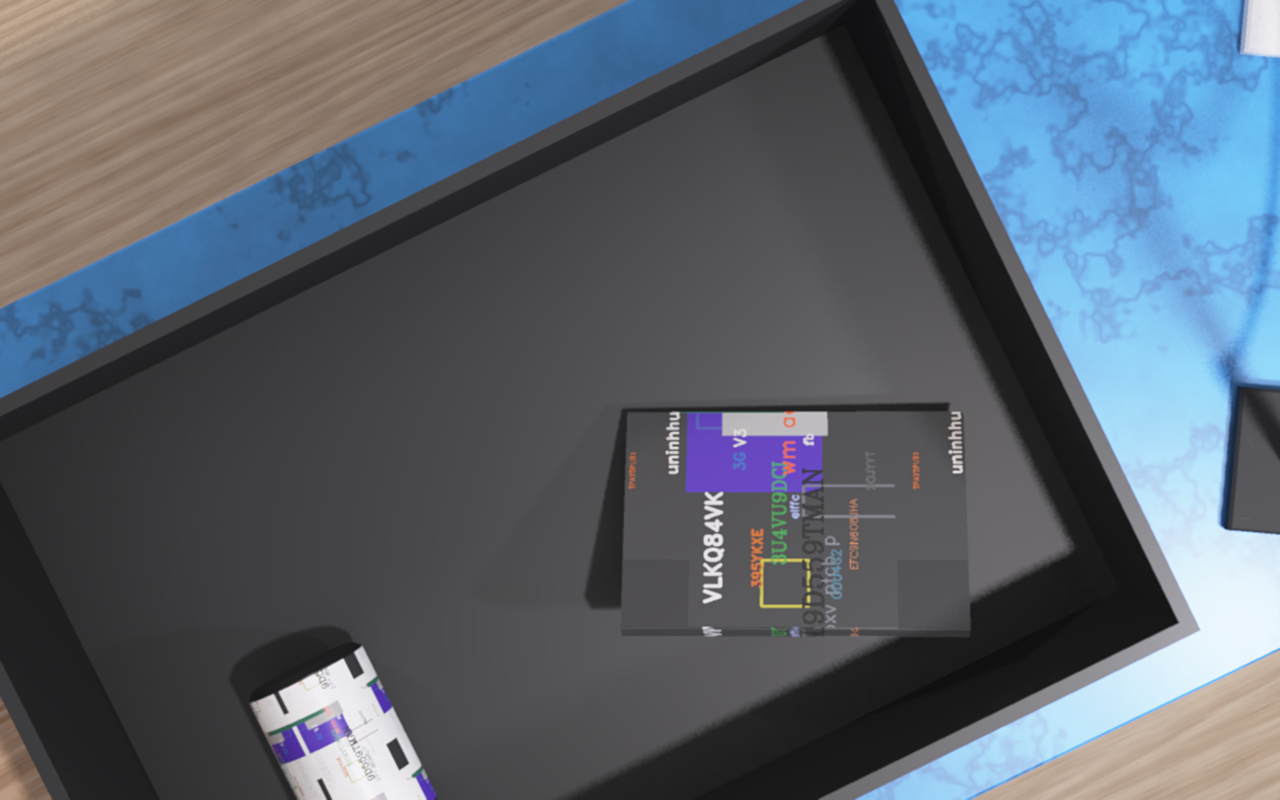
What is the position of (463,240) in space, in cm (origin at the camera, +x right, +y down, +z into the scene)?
(-10.7, -9.7, 150.0)

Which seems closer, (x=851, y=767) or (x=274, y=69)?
(x=851, y=767)

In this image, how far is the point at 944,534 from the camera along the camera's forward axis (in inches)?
56.89

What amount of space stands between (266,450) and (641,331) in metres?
0.239

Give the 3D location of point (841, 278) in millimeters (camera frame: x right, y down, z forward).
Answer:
(122, -74, 1500)

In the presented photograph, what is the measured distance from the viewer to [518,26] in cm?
219.7

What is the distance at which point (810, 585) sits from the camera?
4.713ft

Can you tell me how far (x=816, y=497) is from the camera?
146.0 cm

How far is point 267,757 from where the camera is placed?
1.510 meters

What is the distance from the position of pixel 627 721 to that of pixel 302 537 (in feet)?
0.747

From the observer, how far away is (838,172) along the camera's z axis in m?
1.498

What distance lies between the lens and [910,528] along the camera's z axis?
1.448m

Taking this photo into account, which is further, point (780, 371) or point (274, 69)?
point (274, 69)

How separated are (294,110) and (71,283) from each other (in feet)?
2.365

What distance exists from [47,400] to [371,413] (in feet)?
0.681

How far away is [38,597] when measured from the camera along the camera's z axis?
1466 millimetres

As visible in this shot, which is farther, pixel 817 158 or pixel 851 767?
pixel 817 158
